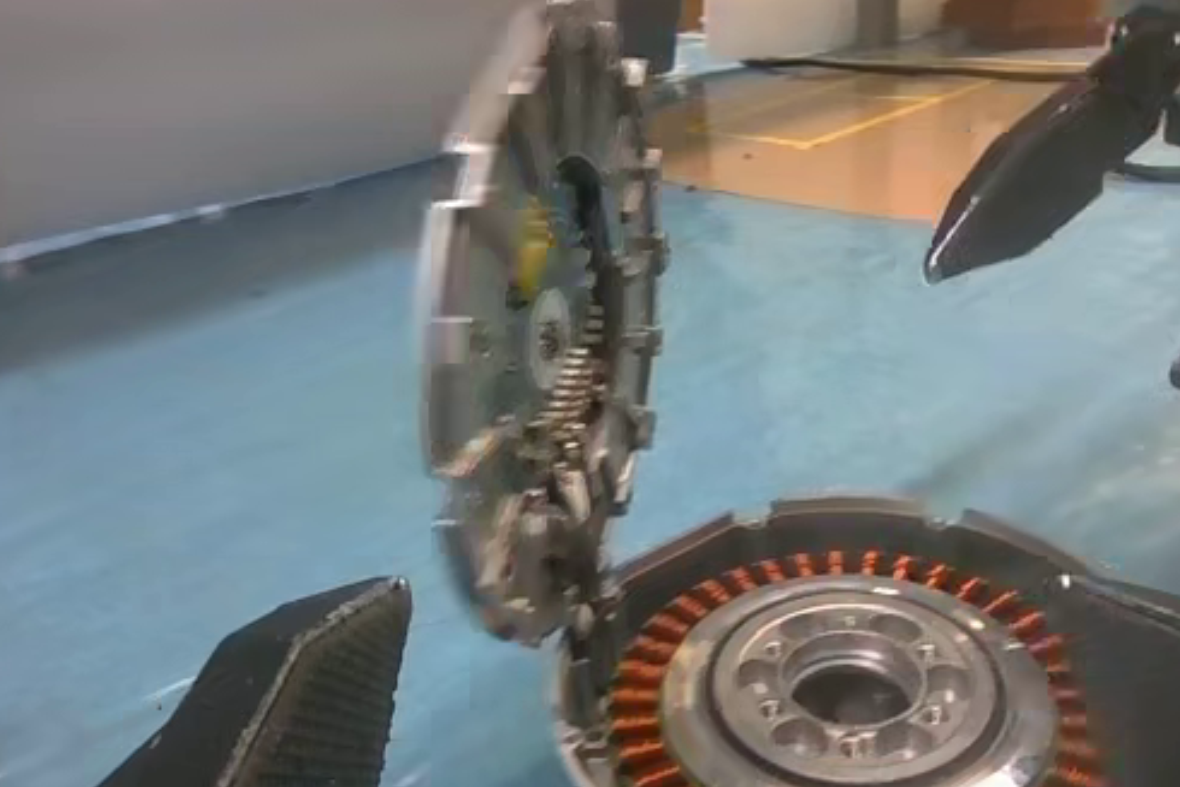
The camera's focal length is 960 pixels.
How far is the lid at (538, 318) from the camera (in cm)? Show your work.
True size ≈ 7.9 cm
Opposite edges: (513, 637), (563, 1)
Size in pixels = √((563 - 513)² + (637 - 1)²) = 638 px
Depth = focal length × true size / size in pixels = 960 × 7.9 / 638 = 11.9 cm
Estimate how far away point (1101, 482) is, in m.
0.246
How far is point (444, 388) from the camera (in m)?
0.098
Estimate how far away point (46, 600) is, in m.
0.244
